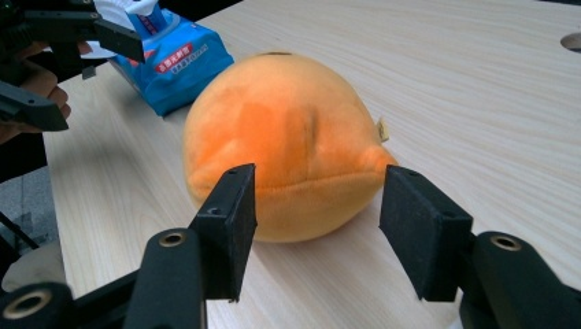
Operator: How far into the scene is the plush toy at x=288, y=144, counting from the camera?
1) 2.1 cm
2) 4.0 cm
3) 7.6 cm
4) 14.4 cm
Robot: 4
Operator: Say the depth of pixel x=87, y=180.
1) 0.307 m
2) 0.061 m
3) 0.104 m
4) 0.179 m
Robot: 1
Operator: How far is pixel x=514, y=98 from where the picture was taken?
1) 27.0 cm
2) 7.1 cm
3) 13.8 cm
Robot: 1
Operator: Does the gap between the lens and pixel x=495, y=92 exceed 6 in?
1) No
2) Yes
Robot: 2
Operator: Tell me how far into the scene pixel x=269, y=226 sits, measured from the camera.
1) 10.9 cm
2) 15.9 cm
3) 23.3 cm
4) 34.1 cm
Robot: 2
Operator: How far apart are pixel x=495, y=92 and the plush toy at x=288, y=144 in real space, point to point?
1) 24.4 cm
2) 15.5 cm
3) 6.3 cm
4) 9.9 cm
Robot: 1
